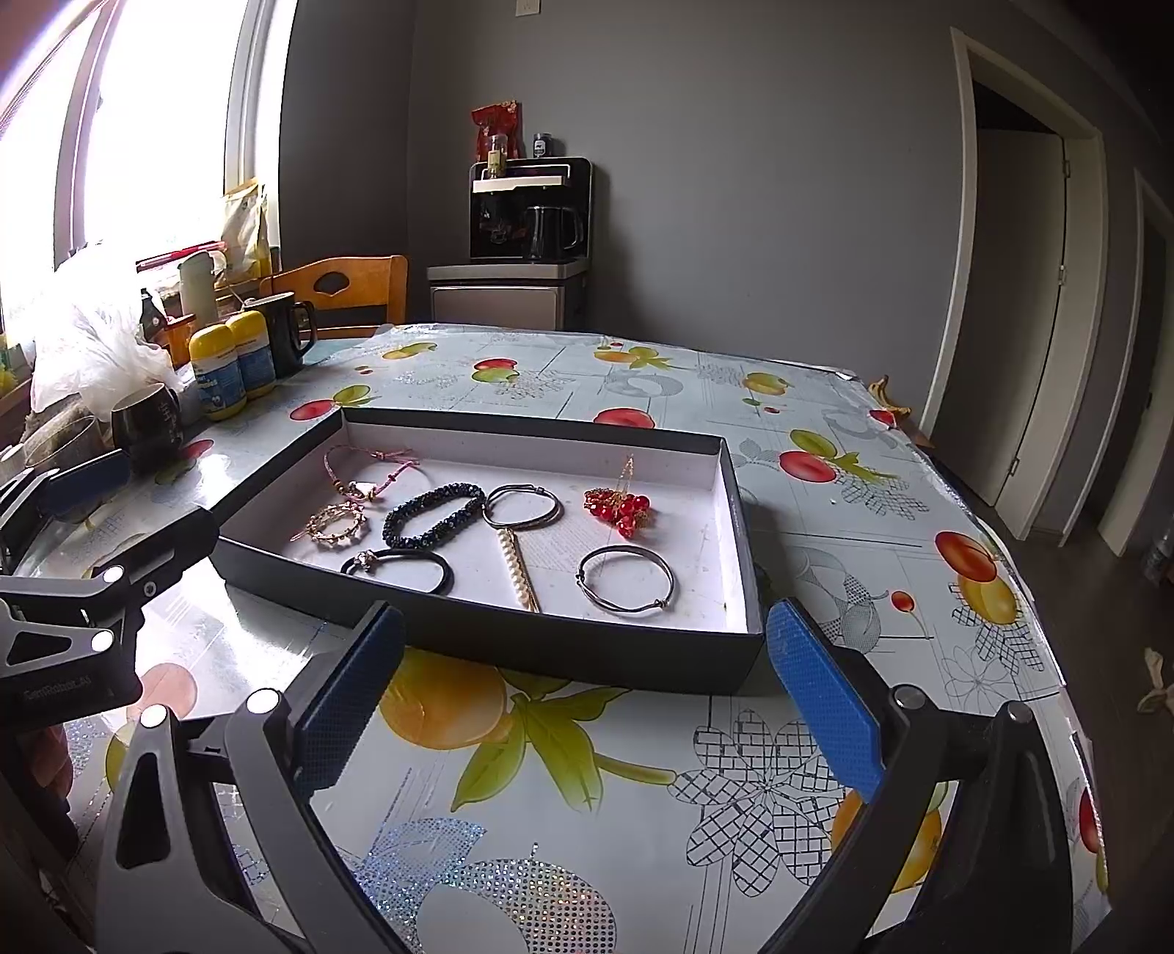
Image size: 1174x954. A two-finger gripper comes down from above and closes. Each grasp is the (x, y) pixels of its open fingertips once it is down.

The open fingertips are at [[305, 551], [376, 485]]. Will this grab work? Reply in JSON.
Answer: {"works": true}

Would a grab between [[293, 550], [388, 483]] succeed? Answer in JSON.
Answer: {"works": true}

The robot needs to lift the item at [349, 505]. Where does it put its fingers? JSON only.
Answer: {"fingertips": [[294, 544], [396, 488]]}

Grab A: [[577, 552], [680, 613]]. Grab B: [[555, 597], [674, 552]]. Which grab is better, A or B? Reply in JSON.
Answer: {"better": "B", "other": "slips"}

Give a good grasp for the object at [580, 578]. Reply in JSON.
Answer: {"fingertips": [[567, 605], [676, 559]]}

